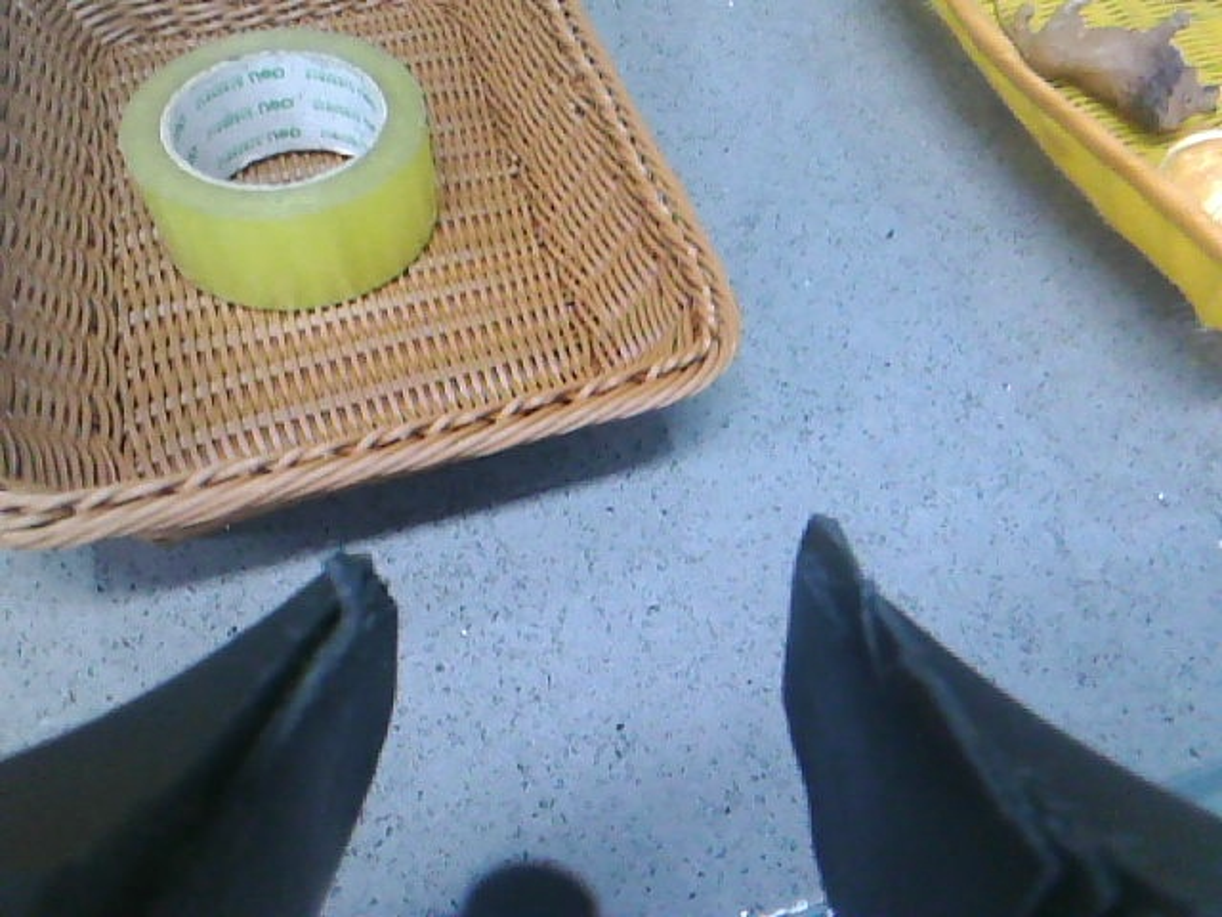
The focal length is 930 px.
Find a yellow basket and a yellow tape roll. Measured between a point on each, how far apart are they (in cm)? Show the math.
Yellow basket: at (1096, 148), depth ≈ 37.4 cm
Yellow tape roll: at (319, 239), depth ≈ 34.0 cm
Gap in the image plane ≈ 30.1 cm
Depth gap = 37.4 - 34.0 = 3.4 cm
Total distance = sqrt(gap in the image plane^2 + depth gap^2) = sqrt(30.1^2 + 3.4^2) = 30.3 cm
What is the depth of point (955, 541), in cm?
34.0
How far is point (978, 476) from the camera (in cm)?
35.6
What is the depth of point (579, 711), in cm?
29.7
